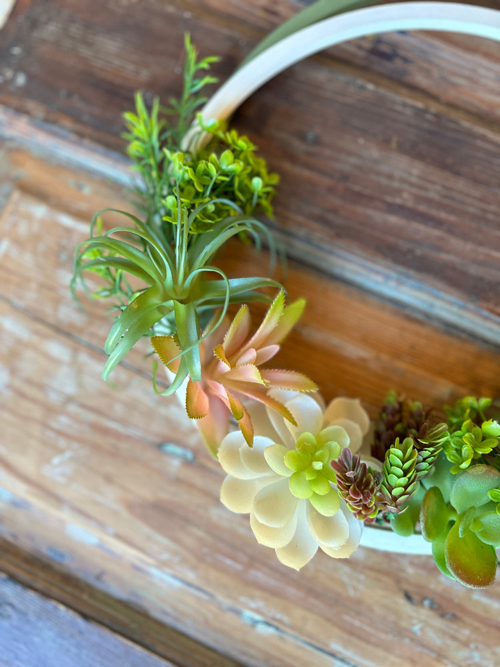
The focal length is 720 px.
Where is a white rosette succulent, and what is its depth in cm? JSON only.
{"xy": [295, 477], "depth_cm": 38.8}
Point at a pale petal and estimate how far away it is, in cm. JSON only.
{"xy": [299, 543], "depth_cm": 39.7}
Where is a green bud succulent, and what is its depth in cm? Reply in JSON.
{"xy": [400, 473], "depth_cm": 38.0}
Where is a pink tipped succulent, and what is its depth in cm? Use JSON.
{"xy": [238, 371], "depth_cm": 39.9}
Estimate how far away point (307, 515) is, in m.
0.397
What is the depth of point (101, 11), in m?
0.553
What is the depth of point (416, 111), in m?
0.517
